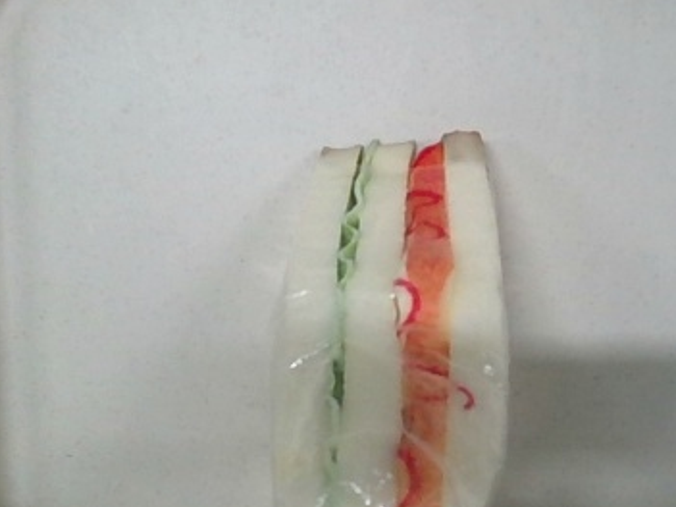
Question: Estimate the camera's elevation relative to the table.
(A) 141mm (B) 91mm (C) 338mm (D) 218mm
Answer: (D) 218mm

